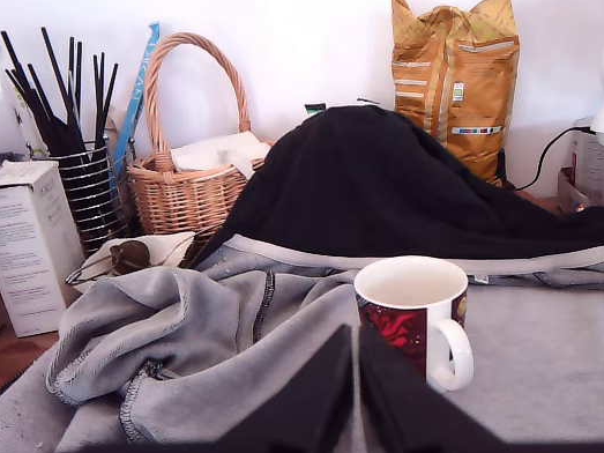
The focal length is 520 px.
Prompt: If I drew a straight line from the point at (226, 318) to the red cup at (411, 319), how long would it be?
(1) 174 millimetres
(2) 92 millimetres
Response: 1

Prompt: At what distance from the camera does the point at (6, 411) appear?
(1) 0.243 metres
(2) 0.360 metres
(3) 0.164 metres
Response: 2

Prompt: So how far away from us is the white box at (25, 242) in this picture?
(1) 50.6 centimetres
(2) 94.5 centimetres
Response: 1

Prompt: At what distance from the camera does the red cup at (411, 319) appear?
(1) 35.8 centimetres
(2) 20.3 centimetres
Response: 1

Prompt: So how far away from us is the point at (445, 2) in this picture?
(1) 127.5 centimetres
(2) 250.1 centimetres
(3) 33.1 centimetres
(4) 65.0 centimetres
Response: 4

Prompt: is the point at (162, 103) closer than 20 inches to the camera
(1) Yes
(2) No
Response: 2

